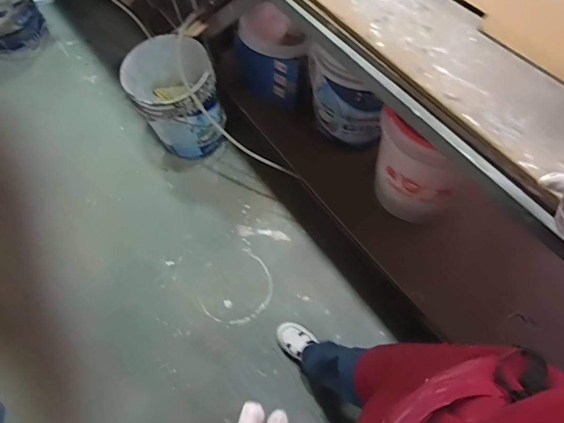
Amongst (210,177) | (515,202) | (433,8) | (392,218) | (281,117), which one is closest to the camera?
(515,202)

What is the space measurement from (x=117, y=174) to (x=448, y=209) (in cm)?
121.8

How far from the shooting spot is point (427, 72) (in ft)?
2.031

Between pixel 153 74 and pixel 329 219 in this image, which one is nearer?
pixel 329 219

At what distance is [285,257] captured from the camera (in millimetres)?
1354

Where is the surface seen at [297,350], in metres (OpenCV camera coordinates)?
(0.045, 0.424, 1.155)

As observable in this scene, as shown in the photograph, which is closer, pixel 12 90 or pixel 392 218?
pixel 392 218

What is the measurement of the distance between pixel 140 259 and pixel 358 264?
77.0 centimetres

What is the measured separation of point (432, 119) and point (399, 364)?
40.8 cm

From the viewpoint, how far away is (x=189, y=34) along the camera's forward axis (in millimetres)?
1131

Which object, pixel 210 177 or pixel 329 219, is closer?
pixel 329 219

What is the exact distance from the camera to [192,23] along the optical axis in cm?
112.3

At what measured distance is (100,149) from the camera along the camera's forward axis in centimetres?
155.0

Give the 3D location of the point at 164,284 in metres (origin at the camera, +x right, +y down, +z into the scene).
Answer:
(-0.415, 0.256, 1.326)

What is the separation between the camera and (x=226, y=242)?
4.515 feet

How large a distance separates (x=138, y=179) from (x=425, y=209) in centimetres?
107.2

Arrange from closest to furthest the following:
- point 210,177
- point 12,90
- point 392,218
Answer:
point 392,218, point 210,177, point 12,90

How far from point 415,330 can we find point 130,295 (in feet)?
3.067

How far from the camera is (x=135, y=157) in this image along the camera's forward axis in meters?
1.559

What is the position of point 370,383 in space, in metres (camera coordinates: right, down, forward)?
(0.154, 0.300, 0.670)

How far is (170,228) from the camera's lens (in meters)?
1.407

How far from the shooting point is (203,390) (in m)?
1.212

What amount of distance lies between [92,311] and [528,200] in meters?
1.279
